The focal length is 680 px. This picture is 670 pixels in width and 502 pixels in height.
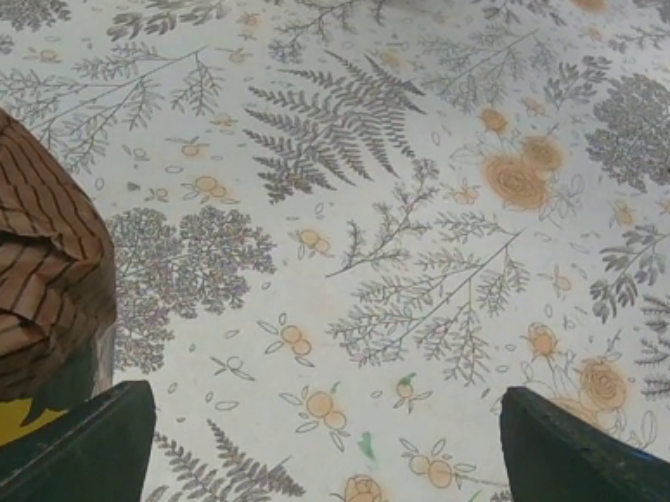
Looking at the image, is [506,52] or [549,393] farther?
[506,52]

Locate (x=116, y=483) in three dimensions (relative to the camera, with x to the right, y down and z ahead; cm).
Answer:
(-4.1, 4.4, 12.3)

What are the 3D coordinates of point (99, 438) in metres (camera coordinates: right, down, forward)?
(-0.041, 0.032, 0.114)

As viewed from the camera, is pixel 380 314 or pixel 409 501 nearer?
pixel 409 501

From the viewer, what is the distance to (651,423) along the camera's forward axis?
13.55 inches

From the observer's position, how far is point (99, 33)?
402 millimetres

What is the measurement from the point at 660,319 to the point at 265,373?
0.242m

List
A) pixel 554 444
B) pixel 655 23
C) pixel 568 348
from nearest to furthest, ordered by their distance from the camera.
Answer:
pixel 554 444
pixel 568 348
pixel 655 23

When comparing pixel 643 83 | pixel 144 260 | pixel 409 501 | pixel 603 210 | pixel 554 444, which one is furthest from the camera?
pixel 643 83

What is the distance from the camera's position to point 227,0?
18.07 inches

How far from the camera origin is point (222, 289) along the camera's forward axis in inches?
12.49

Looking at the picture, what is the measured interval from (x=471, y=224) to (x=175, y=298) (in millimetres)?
179

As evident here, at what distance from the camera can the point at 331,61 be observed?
45.2cm

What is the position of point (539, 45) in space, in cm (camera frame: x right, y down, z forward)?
(15.9, -15.9, 54.6)

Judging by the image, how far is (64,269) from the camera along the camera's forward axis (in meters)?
0.150

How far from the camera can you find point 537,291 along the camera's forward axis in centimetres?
37.8

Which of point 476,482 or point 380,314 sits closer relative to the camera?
point 476,482

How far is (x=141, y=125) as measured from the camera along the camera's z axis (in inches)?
14.47

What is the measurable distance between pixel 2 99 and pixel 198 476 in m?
0.221

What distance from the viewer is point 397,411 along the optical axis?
0.998 feet

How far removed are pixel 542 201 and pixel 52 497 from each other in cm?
38.1

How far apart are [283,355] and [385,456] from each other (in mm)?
64

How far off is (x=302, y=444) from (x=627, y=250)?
0.257 meters
